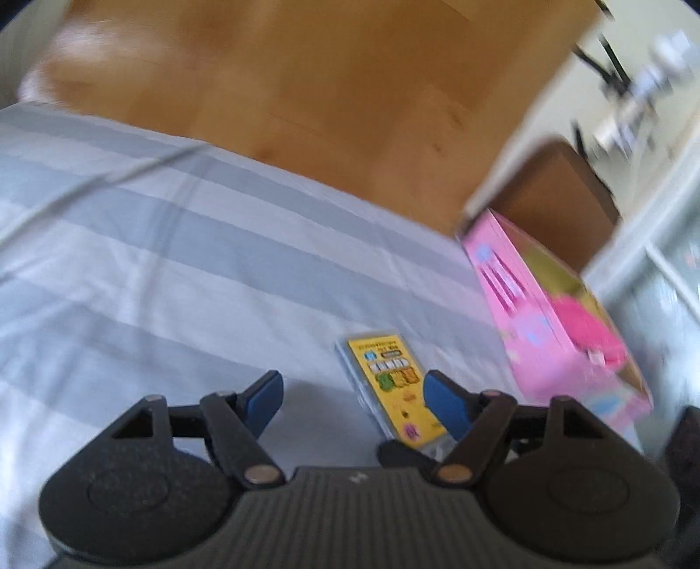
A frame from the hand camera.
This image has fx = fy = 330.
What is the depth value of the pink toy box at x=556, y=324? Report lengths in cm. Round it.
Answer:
Maybe 25 cm.
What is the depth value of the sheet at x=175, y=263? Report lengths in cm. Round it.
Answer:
Maybe 18 cm.
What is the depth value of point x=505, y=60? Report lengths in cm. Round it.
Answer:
Maybe 33 cm.
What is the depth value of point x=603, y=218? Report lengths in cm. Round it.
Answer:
Maybe 51 cm.
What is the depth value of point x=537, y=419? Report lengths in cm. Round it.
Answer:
Maybe 8 cm.
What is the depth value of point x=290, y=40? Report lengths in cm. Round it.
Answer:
Maybe 30 cm.
